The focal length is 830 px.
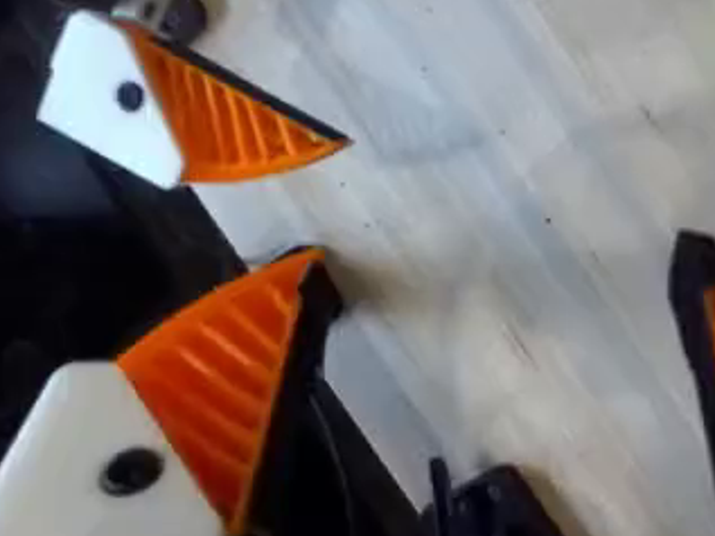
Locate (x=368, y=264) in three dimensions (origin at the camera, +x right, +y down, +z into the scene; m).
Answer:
(0.007, -0.002, 0.470)

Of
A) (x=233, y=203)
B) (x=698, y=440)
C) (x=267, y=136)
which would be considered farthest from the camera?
(x=233, y=203)

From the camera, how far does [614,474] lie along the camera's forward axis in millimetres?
443

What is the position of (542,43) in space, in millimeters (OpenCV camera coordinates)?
(94, -115, 413)

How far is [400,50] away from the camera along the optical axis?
0.440 metres

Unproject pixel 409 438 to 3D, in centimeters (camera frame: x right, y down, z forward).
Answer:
(3.1, 9.9, 48.1)

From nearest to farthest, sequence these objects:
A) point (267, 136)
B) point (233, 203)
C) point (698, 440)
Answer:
point (267, 136), point (698, 440), point (233, 203)

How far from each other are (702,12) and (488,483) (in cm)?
27.3

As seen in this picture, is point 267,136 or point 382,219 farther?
point 382,219

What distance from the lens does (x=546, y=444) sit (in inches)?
17.81

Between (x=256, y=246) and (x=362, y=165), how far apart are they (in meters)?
0.082

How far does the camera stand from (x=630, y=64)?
400 mm

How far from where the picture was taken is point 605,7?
399 millimetres

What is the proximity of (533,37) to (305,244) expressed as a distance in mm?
170

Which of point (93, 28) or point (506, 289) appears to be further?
point (506, 289)

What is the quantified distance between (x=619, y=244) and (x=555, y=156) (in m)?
0.057

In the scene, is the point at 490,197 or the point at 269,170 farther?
the point at 490,197

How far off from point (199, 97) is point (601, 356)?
10.16 inches

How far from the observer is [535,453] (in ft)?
1.496

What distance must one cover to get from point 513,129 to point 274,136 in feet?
0.611

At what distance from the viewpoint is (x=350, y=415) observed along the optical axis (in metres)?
0.492

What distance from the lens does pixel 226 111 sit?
0.924 ft

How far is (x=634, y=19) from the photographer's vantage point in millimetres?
395
